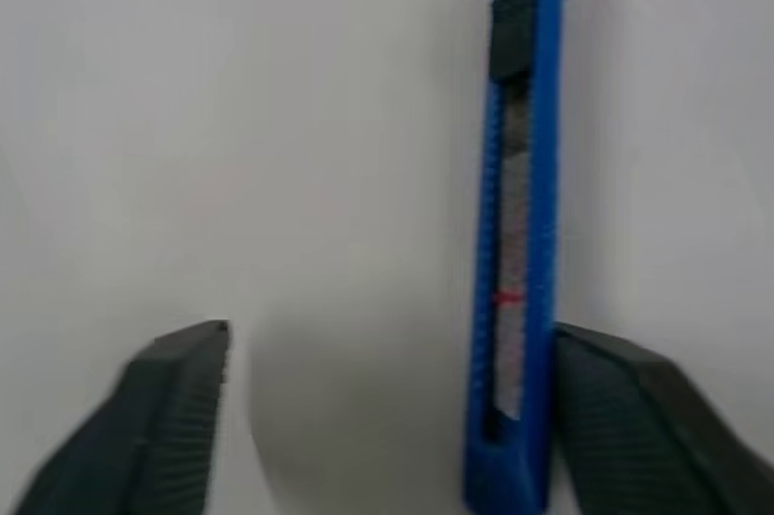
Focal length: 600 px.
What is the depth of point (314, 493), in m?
0.102
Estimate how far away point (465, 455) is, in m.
0.094
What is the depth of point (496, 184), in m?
0.098
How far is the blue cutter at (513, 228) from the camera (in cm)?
9.9
